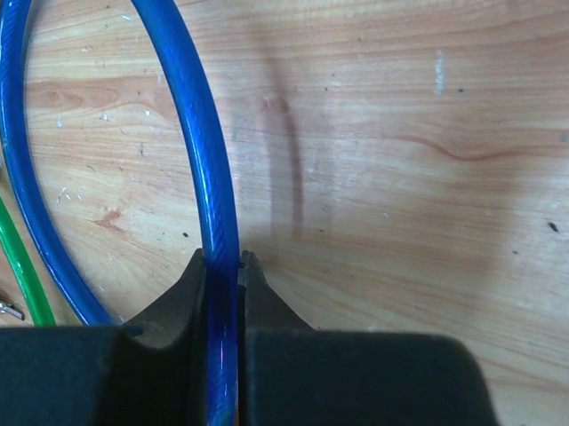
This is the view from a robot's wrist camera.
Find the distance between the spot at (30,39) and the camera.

0.189 metres

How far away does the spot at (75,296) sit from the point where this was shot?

0.203 metres

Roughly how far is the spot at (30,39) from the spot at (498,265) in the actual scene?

0.235 metres

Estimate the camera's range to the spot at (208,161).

0.111 metres

